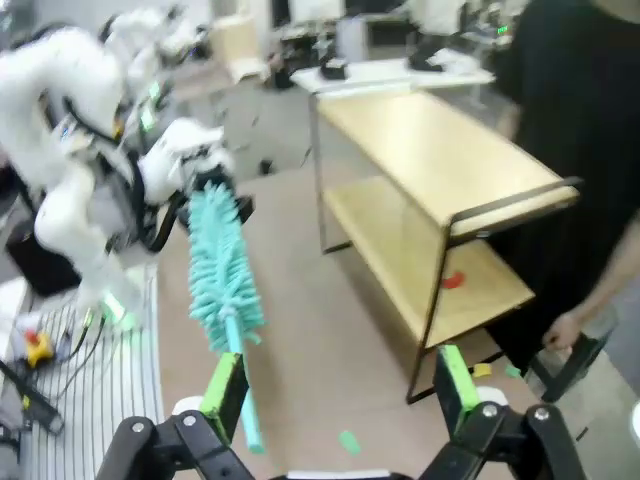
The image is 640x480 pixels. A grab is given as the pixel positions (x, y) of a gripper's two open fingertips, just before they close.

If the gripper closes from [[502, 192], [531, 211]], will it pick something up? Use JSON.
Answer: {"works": true}

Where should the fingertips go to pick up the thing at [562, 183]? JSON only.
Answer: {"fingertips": [[509, 193], [528, 209]]}

